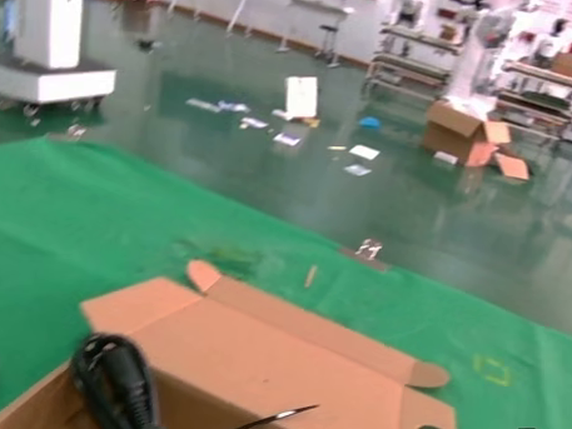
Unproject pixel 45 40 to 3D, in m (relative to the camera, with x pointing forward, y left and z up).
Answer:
(2.712, 1.288, 0.934)

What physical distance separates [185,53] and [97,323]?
5.663 m

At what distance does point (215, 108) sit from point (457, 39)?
3.584m

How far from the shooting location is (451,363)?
529mm

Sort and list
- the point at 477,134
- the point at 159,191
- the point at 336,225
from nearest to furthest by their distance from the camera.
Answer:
the point at 159,191 → the point at 336,225 → the point at 477,134

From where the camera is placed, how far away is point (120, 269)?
55.0 cm

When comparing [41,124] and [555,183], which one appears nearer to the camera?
[41,124]

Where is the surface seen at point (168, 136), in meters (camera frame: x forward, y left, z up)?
(3.295, 0.772, 0.510)

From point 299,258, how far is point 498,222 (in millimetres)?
3176

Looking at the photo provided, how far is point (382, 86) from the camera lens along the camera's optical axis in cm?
667.1

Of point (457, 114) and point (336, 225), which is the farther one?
point (457, 114)

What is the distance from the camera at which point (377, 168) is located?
12.509 ft

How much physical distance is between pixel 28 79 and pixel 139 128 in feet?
2.540

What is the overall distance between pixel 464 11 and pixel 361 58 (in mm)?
1524

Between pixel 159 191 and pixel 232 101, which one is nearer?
pixel 159 191

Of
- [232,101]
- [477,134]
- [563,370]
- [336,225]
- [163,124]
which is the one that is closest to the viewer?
[563,370]

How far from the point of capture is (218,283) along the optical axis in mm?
566

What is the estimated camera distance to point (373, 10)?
6912 mm

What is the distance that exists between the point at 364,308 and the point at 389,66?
6.155 m

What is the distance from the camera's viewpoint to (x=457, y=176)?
410.5cm

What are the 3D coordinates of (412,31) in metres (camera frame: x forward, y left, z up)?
(6.044, -1.566, 2.261)

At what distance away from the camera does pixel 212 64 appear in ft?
17.911

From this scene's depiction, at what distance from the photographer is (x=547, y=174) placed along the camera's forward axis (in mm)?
4863
